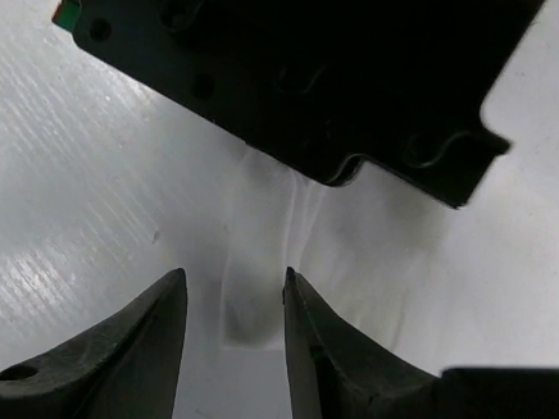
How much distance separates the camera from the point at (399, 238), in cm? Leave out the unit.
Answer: 18.5
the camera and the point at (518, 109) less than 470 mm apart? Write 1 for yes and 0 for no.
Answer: 1
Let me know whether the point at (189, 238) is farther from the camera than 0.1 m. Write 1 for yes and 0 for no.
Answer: 1
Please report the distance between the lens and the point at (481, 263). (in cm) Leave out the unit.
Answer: 19.1
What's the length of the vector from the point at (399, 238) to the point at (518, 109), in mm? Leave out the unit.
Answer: 69
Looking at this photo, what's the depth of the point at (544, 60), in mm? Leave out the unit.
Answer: 200
